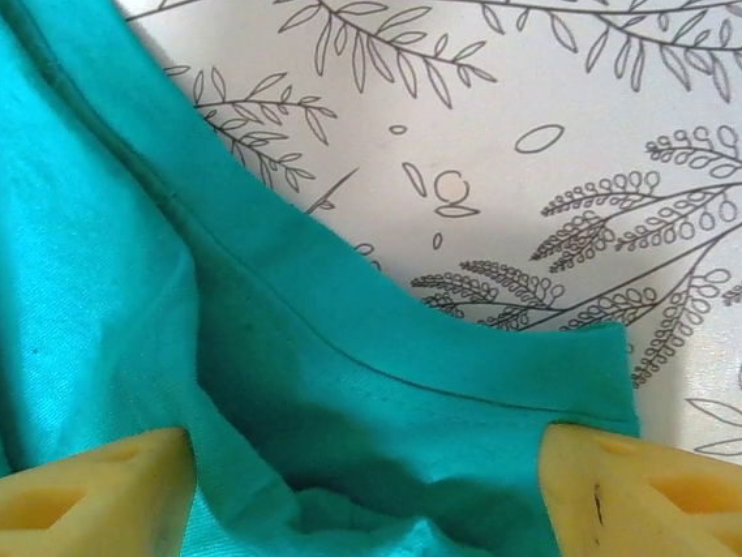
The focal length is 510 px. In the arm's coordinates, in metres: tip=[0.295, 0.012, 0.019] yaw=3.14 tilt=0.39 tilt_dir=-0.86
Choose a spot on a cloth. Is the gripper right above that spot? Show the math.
Cloth: at (364, 424)
Spot straight below the gripper: (375, 438)
Offset right in the picture: about -0.002 m
Offset up in the picture: about 0.003 m
Picture right, in the arm's axes = (cos(yaw), sin(yaw)) = (cos(3.14), sin(3.14)) = (-1.000, 0.002)
Picture up, in the arm's axes = (-sin(yaw), cos(yaw)) = (-0.002, -1.000)
Move = offset right * picture right + offset up * picture up = -0.002 * (-1.000, 0.002) + 0.003 * (-0.002, -1.000) = (0.002, -0.003) m
Target = tip + move = (0.295, 0.012) + (0.002, -0.003) = (0.297, 0.009) m
Distance to move = sqrt(0.002^2 + (-0.003)^2) = 0.004 m
Lined up (within 0.02 m)? 0.004 < 0.02, so yes
